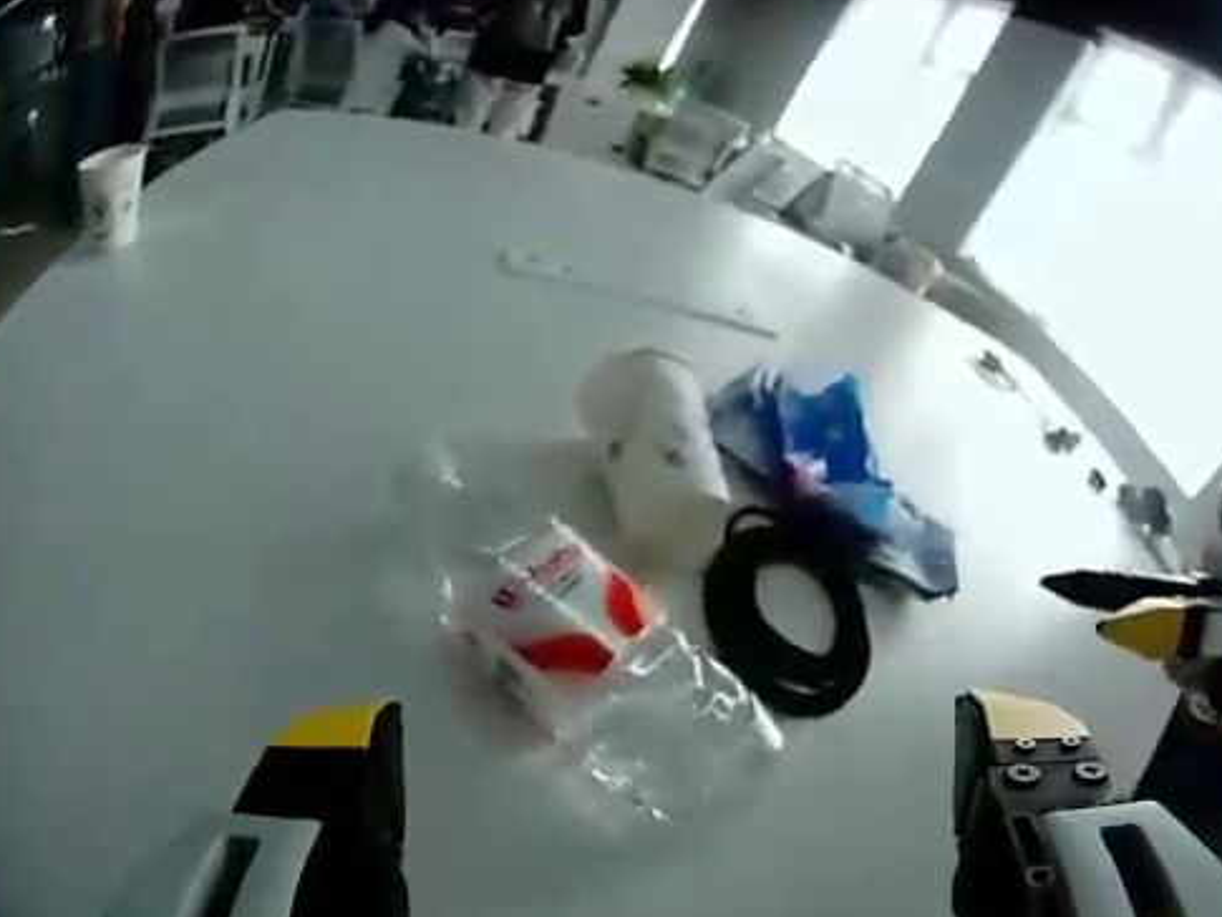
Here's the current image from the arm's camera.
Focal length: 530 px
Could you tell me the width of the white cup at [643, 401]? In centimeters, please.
5.2 cm
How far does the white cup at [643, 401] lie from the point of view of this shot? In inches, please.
9.9 in
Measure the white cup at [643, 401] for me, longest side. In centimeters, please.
11.6 cm
